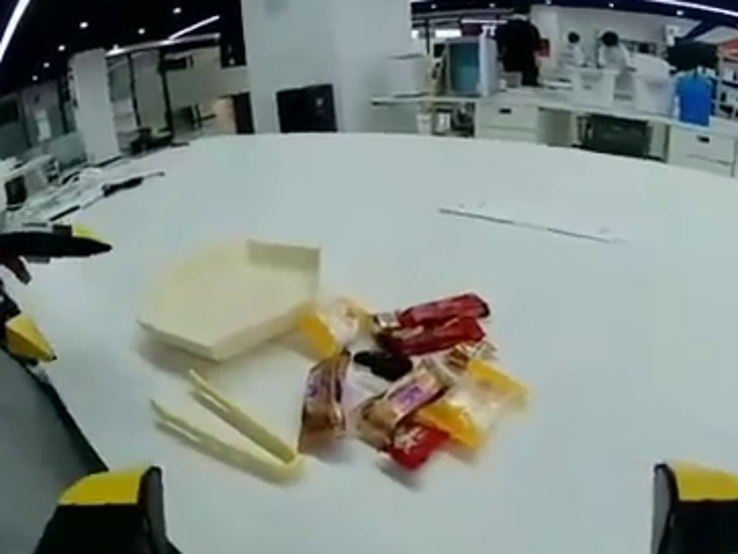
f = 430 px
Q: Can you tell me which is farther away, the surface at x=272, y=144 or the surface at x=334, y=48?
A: Seen from the camera, of the surface at x=272, y=144 and the surface at x=334, y=48 the further one is the surface at x=334, y=48.
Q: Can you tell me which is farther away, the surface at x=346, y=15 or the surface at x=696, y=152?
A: Seen from the camera, of the surface at x=346, y=15 and the surface at x=696, y=152 the further one is the surface at x=346, y=15.
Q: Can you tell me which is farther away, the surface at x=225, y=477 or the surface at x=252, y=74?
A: Seen from the camera, of the surface at x=225, y=477 and the surface at x=252, y=74 the further one is the surface at x=252, y=74.
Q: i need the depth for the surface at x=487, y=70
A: The range from the camera to the surface at x=487, y=70 is 2.33 meters.
